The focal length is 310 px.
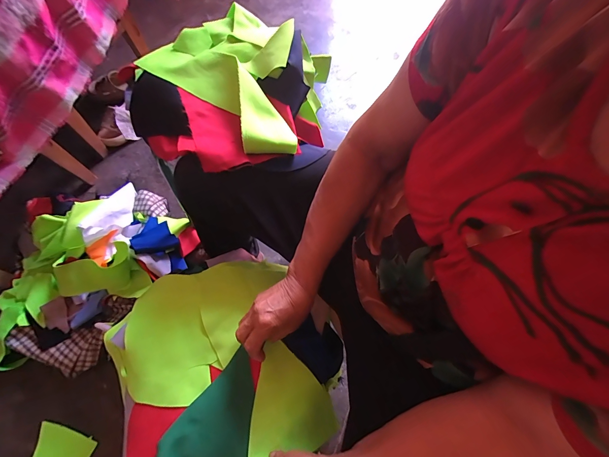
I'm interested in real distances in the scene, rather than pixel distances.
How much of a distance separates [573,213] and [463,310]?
125 millimetres

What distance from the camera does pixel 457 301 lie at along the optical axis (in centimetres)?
27.6

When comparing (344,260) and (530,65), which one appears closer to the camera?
(530,65)

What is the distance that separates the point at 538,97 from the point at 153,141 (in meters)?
0.515

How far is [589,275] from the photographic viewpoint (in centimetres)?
18.2

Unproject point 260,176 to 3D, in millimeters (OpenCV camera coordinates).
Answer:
(-64, -75, 443)

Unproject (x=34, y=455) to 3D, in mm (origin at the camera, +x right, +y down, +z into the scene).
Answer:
(-612, 513, 692)

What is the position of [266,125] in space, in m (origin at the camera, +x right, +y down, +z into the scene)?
(-0.056, -0.150, 0.445)

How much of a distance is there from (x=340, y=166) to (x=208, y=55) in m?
0.325

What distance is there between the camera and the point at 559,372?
0.710 ft

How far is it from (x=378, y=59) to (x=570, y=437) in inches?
50.77

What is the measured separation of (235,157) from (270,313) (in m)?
0.223

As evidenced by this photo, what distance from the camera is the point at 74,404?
753mm

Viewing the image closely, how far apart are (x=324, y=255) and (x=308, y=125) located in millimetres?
244

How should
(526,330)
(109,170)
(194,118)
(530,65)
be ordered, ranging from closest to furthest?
(530,65)
(526,330)
(194,118)
(109,170)

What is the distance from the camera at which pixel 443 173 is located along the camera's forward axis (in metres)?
0.253

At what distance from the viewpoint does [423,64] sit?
273mm

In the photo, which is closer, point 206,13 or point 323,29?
point 323,29

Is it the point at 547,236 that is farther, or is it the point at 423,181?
the point at 423,181

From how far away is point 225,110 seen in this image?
49.5 cm

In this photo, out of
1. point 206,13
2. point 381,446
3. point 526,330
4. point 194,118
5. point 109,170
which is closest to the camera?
point 526,330

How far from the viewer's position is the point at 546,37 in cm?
18.4

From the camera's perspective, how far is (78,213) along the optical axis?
814 millimetres
